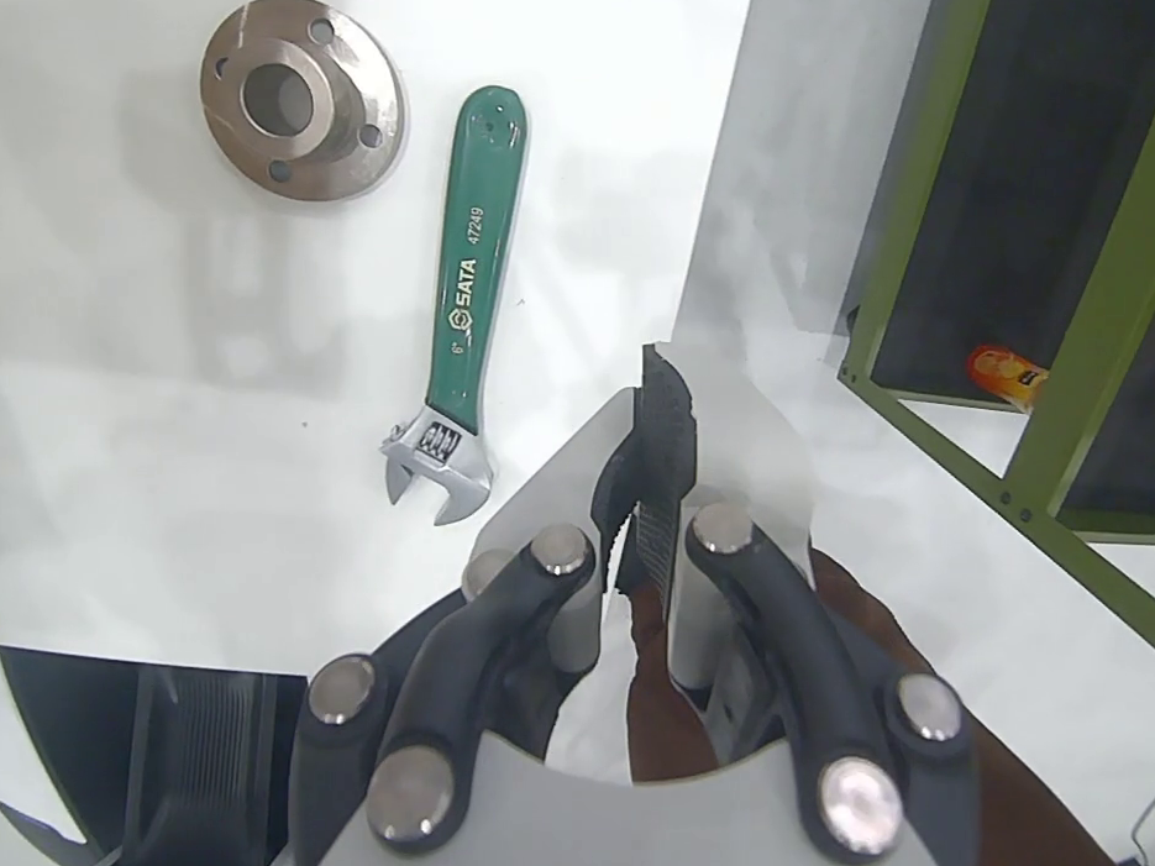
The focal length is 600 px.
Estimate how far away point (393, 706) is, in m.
0.073
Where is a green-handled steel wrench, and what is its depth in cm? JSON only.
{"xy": [474, 256], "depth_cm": 19.3}
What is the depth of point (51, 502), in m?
0.219
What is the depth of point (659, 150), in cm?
19.5
